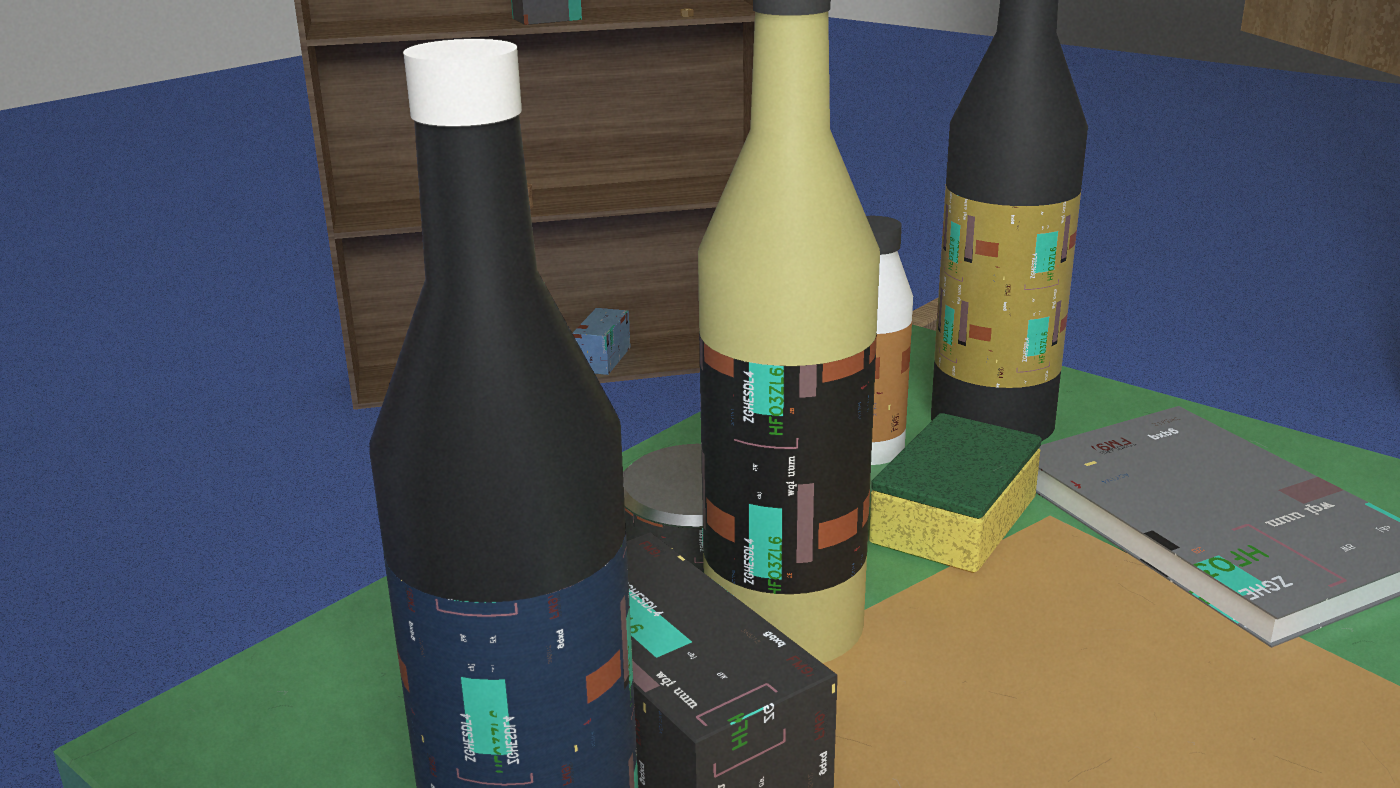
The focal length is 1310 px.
Q: Depth estimate for the spot at (362,490), please. In inches, please.
A: 78.7 inches
Q: Please tell me whether the spot at (500,487) or the sponge located at (954,491) is farther from the camera.
A: The sponge located at (954,491)
Q: How far away from the viewer does the bottle located at (499,473) sit (inches)?
A: 14.4 inches
Q: Compare the depth of the spot at (156,150) and the spot at (1325,621). Which is farther?
A: The spot at (156,150)
Q: In terms of distance from the camera, by what margin does the spot at (368,294) exceed the spot at (693,428) (inches)?
A: 60.5 inches
Q: distance camera the spot at (807,58)
In inches, please.
A: 19.7 inches
